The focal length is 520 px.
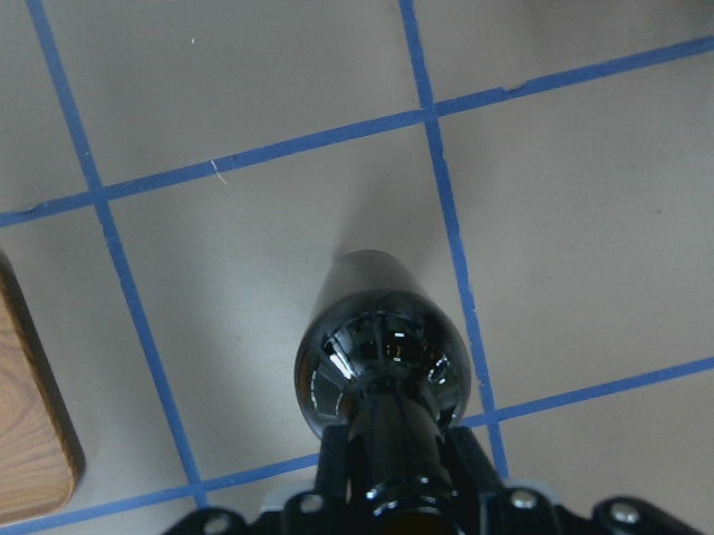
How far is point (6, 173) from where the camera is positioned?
361 mm

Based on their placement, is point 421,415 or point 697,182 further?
point 697,182

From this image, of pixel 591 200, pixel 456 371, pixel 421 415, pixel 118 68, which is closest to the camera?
pixel 421 415

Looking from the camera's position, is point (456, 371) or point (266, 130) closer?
point (456, 371)

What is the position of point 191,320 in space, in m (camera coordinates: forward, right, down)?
(0.386, -0.129, 0.042)

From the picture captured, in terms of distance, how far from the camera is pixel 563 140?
369mm

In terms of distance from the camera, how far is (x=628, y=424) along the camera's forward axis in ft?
1.360

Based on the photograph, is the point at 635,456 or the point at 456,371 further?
the point at 635,456

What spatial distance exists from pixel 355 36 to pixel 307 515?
0.320 meters

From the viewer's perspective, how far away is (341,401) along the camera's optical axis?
0.192 metres

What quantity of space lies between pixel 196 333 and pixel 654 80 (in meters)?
0.379

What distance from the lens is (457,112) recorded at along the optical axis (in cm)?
36.3

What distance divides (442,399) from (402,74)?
0.242 meters

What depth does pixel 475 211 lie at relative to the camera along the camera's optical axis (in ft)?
1.238

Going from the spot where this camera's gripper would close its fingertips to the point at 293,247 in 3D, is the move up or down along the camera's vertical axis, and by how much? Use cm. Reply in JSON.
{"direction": "up", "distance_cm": 7.2}

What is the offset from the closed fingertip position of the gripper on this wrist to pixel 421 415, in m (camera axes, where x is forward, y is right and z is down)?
(0.001, 0.007, -0.013)

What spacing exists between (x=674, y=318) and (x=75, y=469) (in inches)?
18.90

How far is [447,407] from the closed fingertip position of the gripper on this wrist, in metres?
0.049

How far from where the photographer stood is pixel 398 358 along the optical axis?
19.3cm

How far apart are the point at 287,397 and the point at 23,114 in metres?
0.276

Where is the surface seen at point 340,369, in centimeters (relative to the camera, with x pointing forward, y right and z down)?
(19.6, -0.9, 4.0)

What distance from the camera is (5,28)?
1.125 ft

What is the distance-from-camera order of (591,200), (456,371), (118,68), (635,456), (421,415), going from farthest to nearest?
(635,456)
(591,200)
(118,68)
(456,371)
(421,415)

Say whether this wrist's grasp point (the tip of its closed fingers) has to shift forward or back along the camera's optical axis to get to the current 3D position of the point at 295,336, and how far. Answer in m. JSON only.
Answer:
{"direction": "forward", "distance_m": 0.232}

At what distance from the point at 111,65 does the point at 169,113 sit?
4.9 centimetres

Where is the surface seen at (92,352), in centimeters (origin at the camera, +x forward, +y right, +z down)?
(38.8, -20.5, 6.7)

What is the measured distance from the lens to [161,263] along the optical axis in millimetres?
377
